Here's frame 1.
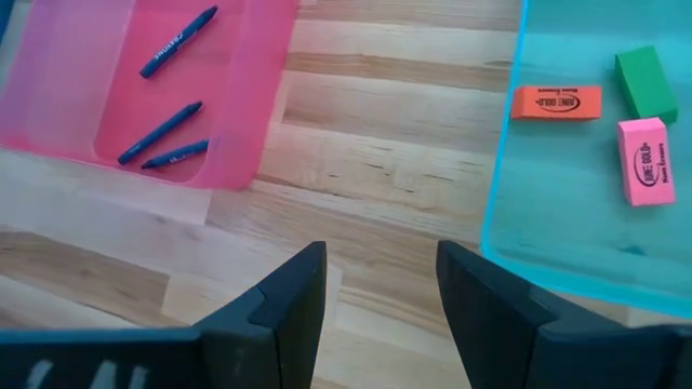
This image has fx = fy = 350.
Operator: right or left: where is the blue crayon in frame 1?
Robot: left
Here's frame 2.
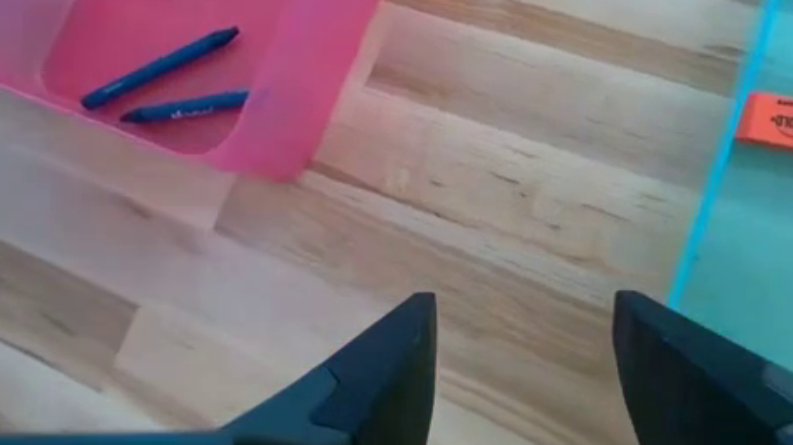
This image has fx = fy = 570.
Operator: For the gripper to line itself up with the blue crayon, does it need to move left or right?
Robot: left
